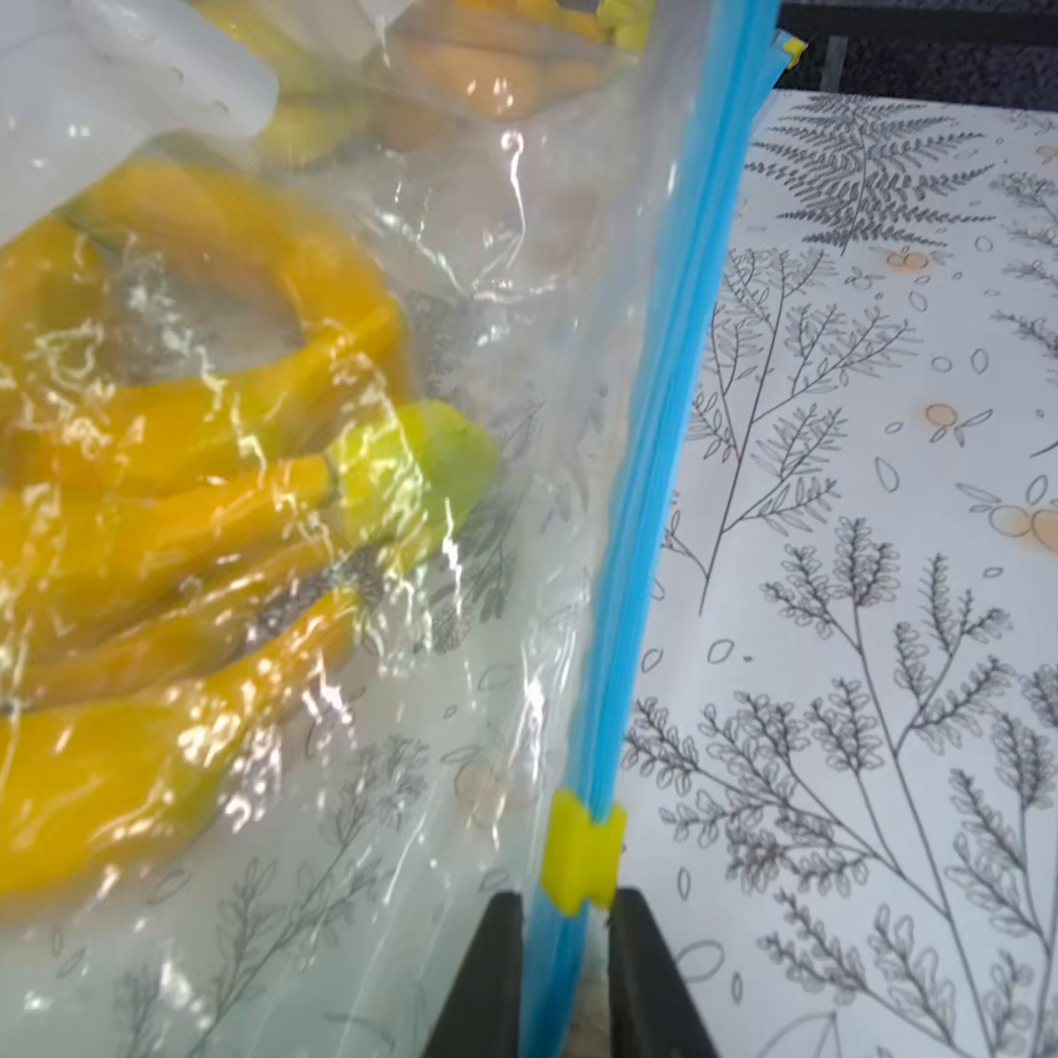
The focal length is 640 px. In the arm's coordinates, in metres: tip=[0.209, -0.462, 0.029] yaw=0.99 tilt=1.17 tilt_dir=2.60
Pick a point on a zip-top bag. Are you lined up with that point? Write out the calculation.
Zip-top bag: pixel (503, 636)
Spot straight below the gripper: (562, 934)
Gap right in the image ~ -0.013 m
Gap up in the image ~ 0.058 m
Image right, in the arm's axes = (cos(yaw), sin(yaw)) = (cos(0.99), sin(0.99)) = (0.549, 0.836)
Image up, in the arm's axes = (-sin(yaw), cos(yaw)) = (-0.836, 0.549)
Move = gap right * image right + gap up * image up = -0.013 * (0.549, 0.836) + 0.058 * (-0.836, 0.549) = (-0.056, 0.021) m
Goal = tip + move = (0.209, -0.462) + (-0.056, 0.021) = (0.153, -0.441) m
Length of the move = sqrt((-0.056)**2 + 0.021**2) = 0.060 m
Lined up (within 0.02 m)? 0.060 >= 0.02, so no
